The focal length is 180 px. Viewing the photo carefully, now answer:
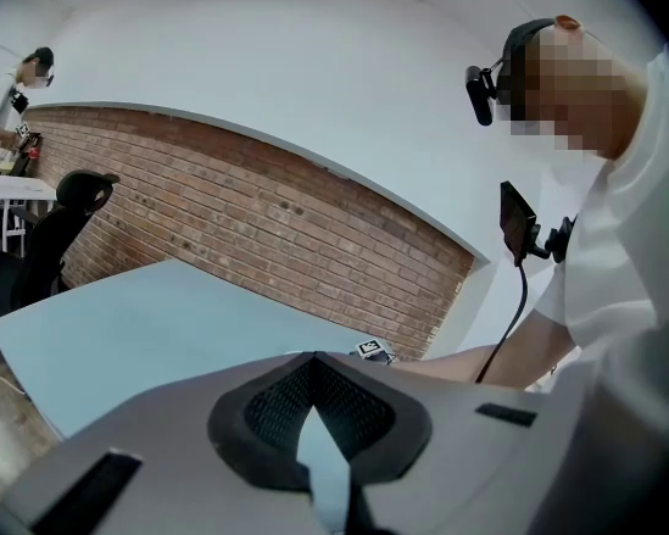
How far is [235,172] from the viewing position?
72.4 centimetres

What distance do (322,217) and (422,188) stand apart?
475mm

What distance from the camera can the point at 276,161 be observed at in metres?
0.751

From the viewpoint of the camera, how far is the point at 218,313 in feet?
1.810

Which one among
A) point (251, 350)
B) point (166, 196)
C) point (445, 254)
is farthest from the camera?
point (445, 254)

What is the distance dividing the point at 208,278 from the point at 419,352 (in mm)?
1315

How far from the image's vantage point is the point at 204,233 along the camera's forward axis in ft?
2.446

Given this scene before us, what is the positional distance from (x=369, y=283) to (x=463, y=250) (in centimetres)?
64.6

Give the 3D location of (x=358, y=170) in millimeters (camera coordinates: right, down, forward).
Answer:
(105, -395, 696)

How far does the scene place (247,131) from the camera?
0.611m

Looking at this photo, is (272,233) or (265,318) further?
(272,233)

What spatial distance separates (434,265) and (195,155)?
1.396 metres

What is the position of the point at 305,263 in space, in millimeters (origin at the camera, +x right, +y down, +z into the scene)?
(-139, -18, 867)

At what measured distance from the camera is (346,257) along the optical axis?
899 mm

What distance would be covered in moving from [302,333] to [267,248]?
42.0cm

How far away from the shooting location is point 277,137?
611mm

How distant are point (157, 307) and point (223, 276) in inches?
16.06

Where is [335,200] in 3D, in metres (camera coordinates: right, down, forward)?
(0.009, -0.316, 0.837)

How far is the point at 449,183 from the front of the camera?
30.57 inches

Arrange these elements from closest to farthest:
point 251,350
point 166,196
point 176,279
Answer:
point 251,350 < point 176,279 < point 166,196

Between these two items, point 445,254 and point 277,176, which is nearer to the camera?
point 277,176

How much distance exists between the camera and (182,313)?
44.8 cm

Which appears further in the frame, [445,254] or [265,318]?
[445,254]
